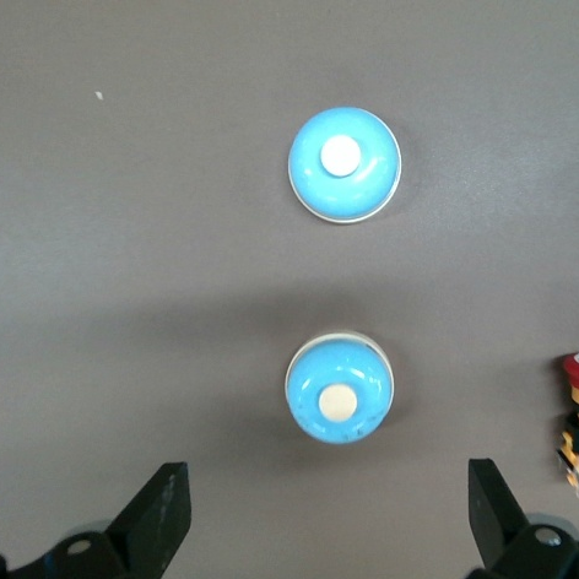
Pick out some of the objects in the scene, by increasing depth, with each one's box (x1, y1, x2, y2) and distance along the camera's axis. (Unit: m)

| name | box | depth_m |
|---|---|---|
| blue round lid | [288, 107, 401, 223] | 0.236 |
| blue round lid | [286, 334, 394, 444] | 0.252 |

